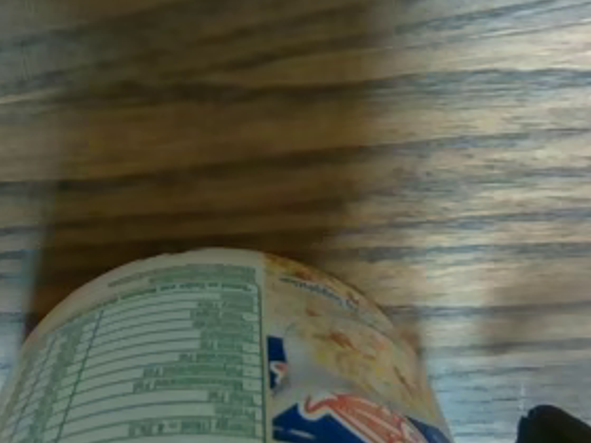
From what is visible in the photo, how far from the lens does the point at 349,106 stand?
0.309 feet

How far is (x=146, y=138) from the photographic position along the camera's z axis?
0.307 ft

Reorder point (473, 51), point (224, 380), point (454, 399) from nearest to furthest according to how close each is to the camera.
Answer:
1. point (224, 380)
2. point (473, 51)
3. point (454, 399)

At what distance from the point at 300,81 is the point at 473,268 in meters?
0.039

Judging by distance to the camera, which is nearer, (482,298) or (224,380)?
(224,380)

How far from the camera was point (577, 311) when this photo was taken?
0.363 ft

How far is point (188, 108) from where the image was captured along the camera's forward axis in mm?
92

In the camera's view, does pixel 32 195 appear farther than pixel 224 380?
Yes

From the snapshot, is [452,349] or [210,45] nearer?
[210,45]

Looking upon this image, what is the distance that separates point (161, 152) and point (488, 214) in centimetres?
4.8

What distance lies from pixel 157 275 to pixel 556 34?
0.062 meters

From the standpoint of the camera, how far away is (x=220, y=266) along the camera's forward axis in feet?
0.311

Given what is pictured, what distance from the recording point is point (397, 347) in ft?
0.315

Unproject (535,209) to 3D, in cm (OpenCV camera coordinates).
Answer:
(3.4, -0.2, 10.3)

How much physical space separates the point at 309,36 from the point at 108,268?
0.045 meters

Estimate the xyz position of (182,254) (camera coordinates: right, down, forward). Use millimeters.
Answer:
(-17, 5, 99)

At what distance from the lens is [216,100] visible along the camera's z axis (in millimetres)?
92

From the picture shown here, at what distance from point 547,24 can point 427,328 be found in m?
0.048

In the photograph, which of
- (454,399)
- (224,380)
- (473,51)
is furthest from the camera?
(454,399)

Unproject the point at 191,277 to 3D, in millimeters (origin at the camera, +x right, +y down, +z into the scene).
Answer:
(-14, 7, 92)

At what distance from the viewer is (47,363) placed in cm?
8.2

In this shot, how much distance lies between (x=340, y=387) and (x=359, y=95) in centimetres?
3.9

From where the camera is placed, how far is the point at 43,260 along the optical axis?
0.100m
